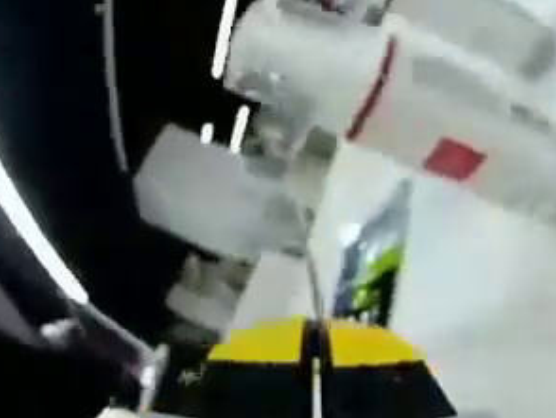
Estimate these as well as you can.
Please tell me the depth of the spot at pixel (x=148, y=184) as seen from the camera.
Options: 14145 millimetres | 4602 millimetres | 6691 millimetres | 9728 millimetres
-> 4602 millimetres
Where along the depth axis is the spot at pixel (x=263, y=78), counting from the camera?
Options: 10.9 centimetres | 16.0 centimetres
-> 10.9 centimetres
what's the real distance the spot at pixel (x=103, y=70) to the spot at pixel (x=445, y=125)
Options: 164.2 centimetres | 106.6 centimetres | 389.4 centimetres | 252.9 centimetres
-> 389.4 centimetres
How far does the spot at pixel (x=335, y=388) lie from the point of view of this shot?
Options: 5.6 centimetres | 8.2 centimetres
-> 8.2 centimetres
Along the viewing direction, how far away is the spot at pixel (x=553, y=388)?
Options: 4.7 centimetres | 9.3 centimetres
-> 9.3 centimetres
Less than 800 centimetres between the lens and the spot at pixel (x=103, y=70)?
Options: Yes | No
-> Yes
